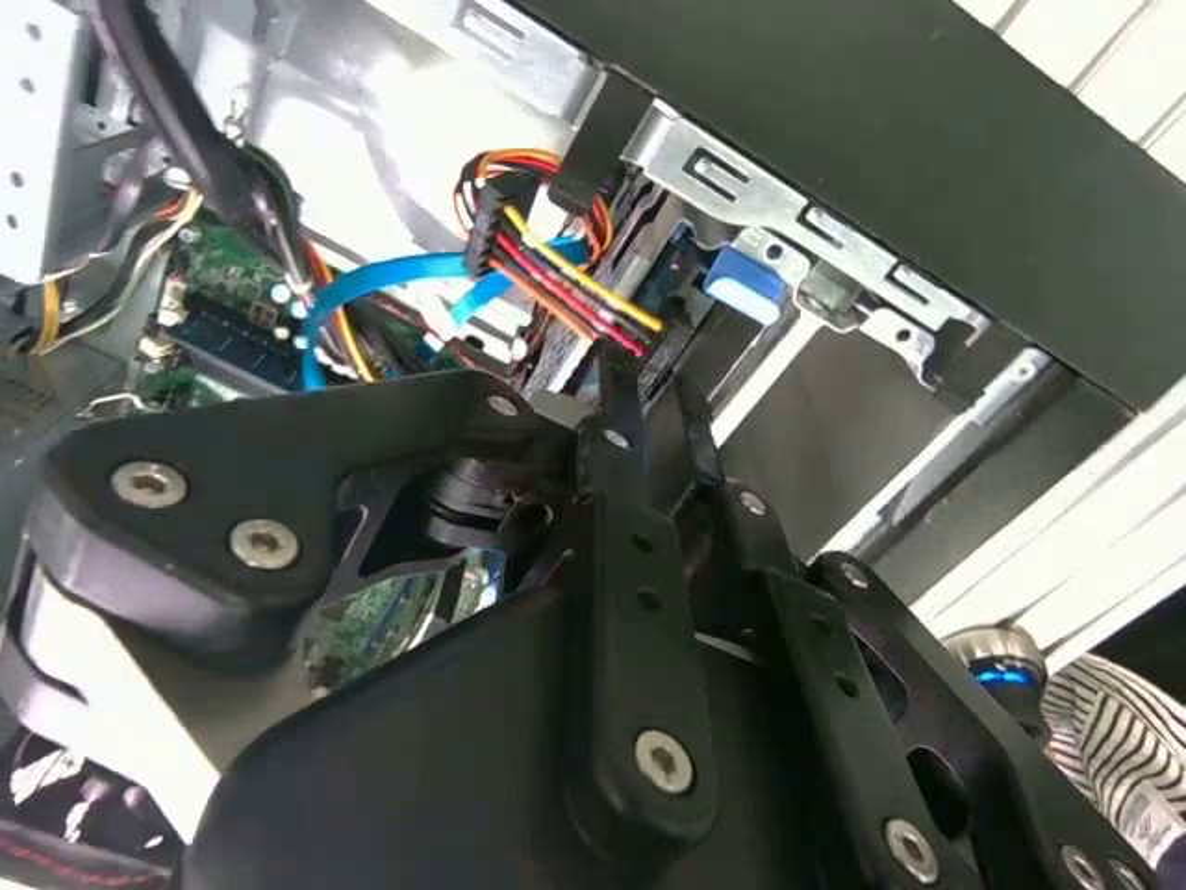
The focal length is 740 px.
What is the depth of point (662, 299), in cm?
16.8
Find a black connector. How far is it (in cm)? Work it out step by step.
Location: (512, 190)
Edge pixels: (465, 253), (526, 173)
Apparent span = √((526 - 465)² + (253 - 173)²) = 101 px
True span ≈ 2.2 cm
Distance from the camera = focal length · true span / apparent span = 740 · 2.2 / 101 = 16.1 cm
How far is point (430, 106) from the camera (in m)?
0.29
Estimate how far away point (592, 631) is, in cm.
7.5
